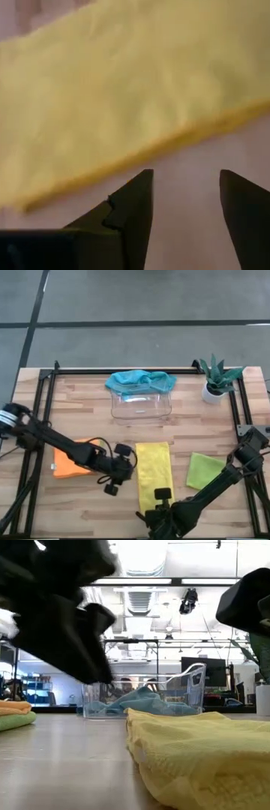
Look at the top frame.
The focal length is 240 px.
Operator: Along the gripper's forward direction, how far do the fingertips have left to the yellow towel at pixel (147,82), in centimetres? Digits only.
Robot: 9.0
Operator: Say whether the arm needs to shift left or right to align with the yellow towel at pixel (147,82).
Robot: left
